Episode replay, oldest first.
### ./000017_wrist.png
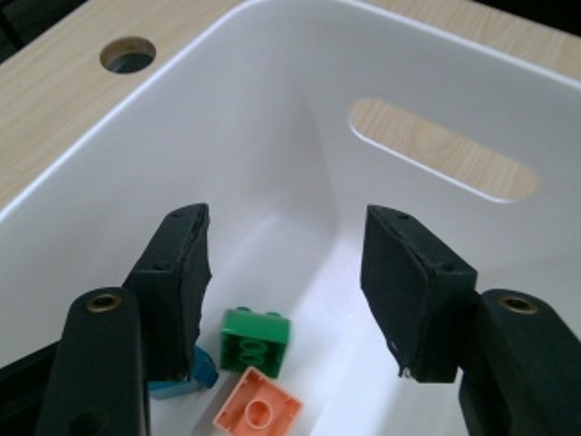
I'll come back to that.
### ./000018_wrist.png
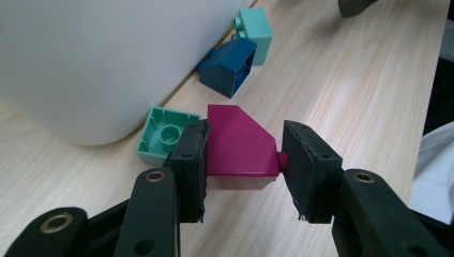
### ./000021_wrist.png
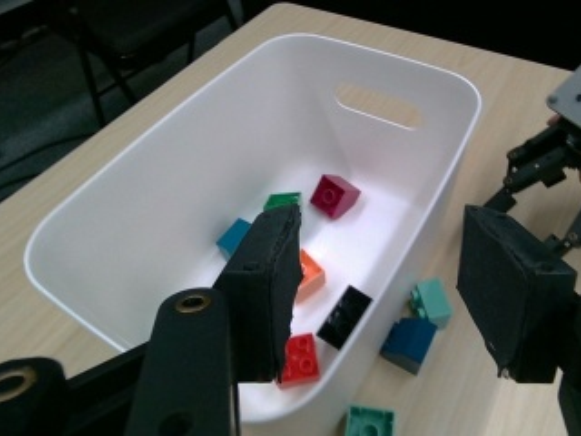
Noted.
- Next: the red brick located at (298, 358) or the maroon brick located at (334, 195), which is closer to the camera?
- the red brick
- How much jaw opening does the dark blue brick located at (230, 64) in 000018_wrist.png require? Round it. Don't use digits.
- three centimetres
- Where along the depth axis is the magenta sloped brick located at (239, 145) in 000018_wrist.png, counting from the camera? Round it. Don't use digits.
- ten centimetres
